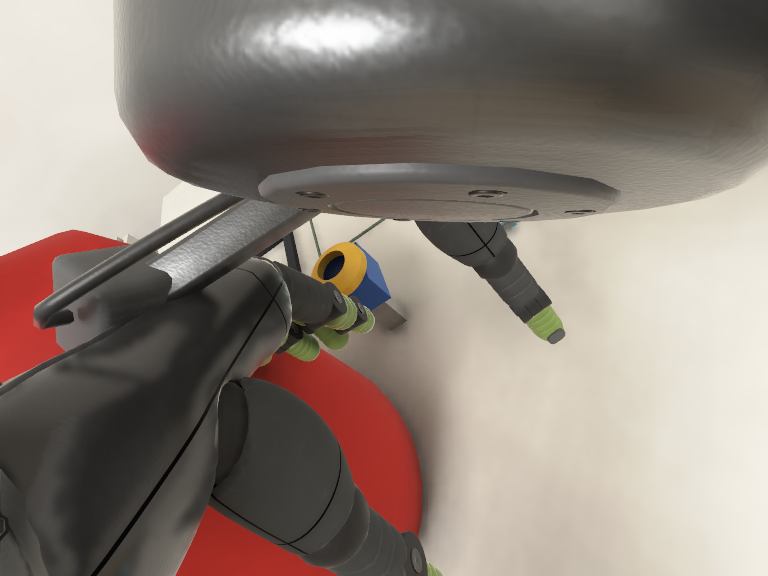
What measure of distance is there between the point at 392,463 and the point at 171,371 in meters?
0.24

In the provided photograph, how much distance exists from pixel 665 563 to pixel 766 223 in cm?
23.2

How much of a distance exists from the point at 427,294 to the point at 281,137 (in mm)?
399

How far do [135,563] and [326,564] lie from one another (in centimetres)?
6.0

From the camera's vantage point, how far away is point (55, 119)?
0.89m

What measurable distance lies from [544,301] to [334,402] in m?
0.14

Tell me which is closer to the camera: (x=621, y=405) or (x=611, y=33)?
(x=611, y=33)

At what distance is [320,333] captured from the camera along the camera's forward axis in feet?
0.72

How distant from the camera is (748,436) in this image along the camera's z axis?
253mm

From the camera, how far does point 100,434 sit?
0.220 feet

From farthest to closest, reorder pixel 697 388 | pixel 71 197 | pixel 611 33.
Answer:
pixel 71 197 > pixel 697 388 > pixel 611 33

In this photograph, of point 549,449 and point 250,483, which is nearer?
point 250,483

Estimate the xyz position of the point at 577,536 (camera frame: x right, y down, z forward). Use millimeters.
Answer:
(122, 157, 274)

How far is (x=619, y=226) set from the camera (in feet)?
1.16

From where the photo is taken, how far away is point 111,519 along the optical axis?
6.3 centimetres

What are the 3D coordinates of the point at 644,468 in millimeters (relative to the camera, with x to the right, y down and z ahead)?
(163, 113, 272)

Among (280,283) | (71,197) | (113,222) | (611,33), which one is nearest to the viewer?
(611,33)

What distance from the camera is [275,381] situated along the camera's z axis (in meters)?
0.23

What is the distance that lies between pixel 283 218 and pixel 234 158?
0.225 feet

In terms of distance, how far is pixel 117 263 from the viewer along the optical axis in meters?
0.08

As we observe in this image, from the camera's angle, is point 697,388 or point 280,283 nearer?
point 280,283

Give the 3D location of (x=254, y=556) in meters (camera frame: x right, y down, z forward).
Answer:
(-0.057, 0.119, 0.192)

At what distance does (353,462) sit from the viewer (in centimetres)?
25.7
